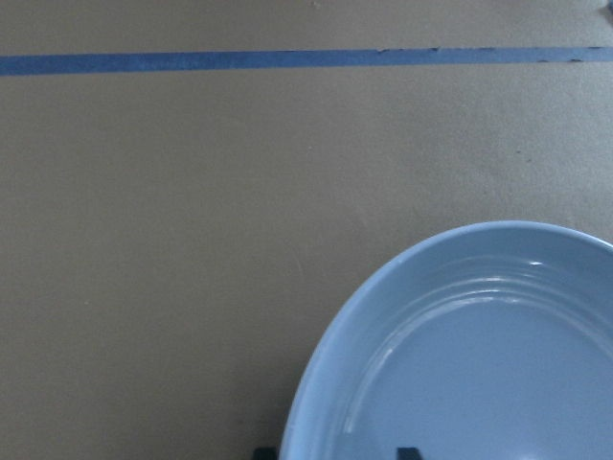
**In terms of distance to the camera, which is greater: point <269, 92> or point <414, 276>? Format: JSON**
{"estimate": "point <269, 92>"}

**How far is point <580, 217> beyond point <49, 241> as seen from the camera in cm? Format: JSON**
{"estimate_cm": 5.2}

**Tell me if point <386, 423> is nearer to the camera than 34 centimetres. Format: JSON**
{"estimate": true}

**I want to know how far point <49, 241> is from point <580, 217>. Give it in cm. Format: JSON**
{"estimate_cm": 23.3}

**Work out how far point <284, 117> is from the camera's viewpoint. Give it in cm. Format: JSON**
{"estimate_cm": 20.0}

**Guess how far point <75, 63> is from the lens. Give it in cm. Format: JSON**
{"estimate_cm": 18.7}

